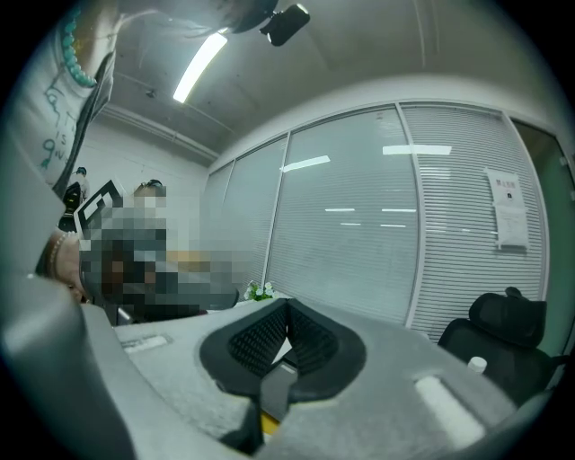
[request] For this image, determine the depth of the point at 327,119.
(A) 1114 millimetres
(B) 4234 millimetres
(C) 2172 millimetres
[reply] A
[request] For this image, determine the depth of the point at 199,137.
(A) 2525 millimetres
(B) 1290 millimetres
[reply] A
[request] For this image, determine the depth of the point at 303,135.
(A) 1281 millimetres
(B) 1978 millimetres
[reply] A
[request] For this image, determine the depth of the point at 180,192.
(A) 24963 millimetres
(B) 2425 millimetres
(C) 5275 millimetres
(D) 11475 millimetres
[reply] B
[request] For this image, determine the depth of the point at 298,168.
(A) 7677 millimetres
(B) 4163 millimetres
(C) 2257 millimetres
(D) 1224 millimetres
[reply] D
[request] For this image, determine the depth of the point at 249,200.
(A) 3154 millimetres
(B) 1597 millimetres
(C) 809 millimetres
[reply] B
